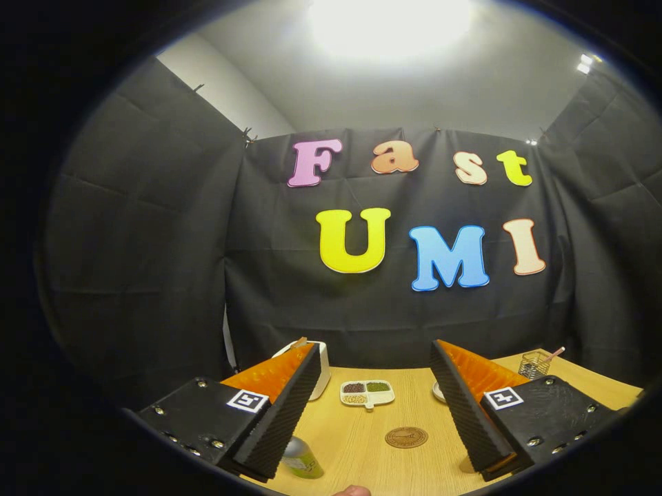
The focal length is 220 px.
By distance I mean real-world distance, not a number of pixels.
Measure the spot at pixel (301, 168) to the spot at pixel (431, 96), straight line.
147.2 cm
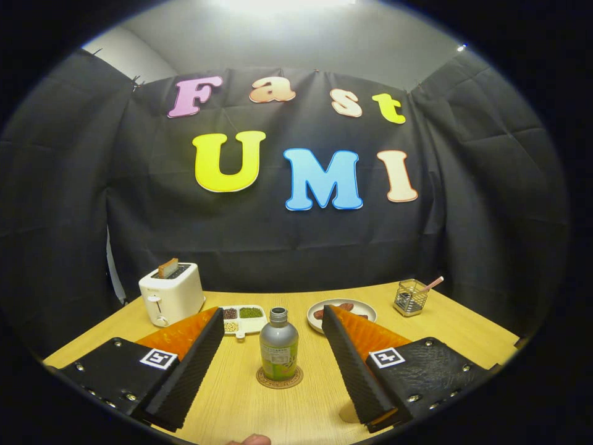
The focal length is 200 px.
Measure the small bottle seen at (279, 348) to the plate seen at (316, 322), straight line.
30.4 cm
